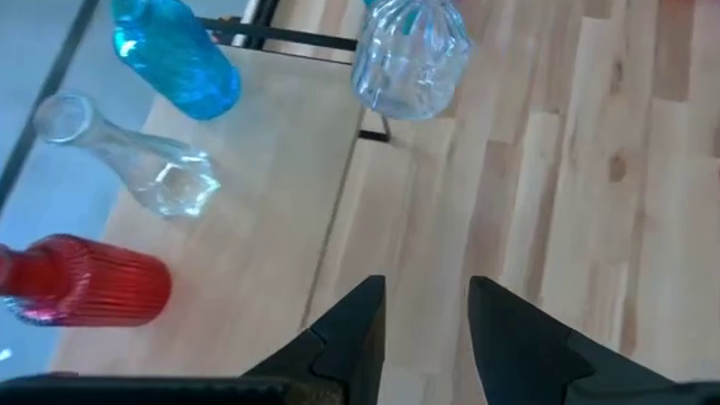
lateral gap from the fingertips to the red vase located at (x=80, y=282): Left: 20.5 cm.
fingers to the red vase located at (x=80, y=282) forward along the gripper's axis: 13.4 cm.
remaining TCP advance to the blue vase located at (x=163, y=46): 23.0 cm.
the blue vase located at (x=163, y=46) lateral side relative to the gripper: Left.
